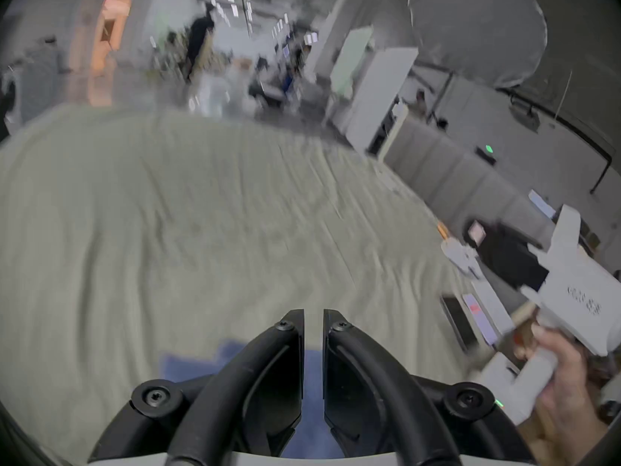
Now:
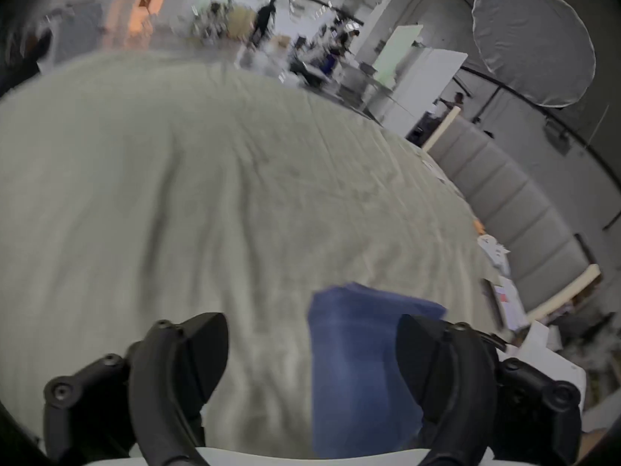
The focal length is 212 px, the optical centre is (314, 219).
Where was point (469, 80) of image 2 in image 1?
[428, 75]
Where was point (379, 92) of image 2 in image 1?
[339, 103]
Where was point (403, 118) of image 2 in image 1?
[363, 127]
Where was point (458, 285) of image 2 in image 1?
[396, 313]
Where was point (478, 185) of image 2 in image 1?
[437, 185]
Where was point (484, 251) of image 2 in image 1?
[449, 259]
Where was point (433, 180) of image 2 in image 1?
[384, 191]
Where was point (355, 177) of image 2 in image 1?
[269, 218]
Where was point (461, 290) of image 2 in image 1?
[402, 318]
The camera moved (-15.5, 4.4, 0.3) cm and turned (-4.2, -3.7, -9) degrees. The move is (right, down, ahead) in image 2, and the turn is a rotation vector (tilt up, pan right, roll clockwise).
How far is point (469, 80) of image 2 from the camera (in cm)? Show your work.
Same point in image 1: (428, 75)
Lens distortion: too large to triangulate
Depth by eye ~ 561.1 cm
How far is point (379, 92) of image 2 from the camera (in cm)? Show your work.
Same point in image 1: (339, 103)
Lens distortion: too large to triangulate
Depth by eye ~ 368.2 cm
